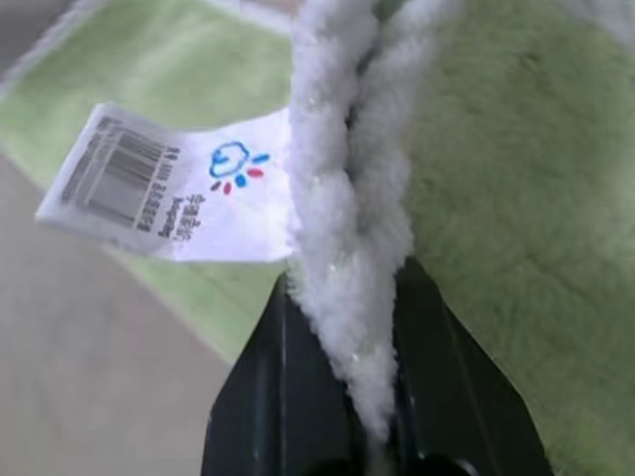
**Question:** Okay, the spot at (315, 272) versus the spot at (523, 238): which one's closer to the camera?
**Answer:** the spot at (315, 272)

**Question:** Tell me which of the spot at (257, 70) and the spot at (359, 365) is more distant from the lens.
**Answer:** the spot at (257, 70)

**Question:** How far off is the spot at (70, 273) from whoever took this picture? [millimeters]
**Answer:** approx. 231 millimeters

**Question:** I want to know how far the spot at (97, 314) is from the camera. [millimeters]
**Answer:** approx. 218 millimeters

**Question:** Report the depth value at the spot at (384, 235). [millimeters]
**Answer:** approx. 71 millimeters

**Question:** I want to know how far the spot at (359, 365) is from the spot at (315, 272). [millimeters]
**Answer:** approx. 11 millimeters

